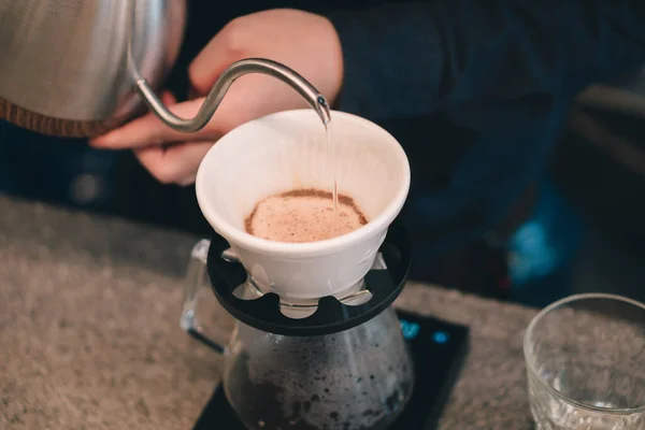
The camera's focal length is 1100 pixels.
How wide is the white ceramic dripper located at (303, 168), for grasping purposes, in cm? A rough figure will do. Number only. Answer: 12
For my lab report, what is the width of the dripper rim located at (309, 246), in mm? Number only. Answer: 104
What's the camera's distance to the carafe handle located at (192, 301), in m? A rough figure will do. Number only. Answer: 0.70
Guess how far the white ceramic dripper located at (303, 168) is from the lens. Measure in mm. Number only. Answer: 648
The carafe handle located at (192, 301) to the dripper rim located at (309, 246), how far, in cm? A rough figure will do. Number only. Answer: 17
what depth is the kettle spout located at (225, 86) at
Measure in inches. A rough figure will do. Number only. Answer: 24
